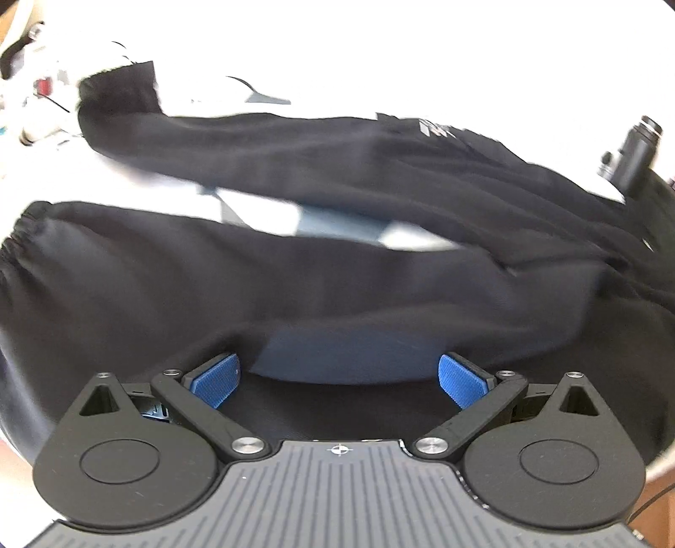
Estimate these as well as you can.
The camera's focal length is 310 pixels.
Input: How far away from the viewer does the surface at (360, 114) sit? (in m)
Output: 0.518 m
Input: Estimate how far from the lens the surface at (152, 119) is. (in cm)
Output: 30.4 cm
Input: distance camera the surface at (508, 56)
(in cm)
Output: 39.3 cm
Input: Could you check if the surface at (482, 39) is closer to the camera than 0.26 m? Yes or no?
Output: no
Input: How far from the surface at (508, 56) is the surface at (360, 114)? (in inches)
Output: 12.0 in
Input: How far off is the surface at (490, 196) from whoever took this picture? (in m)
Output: 0.341 m
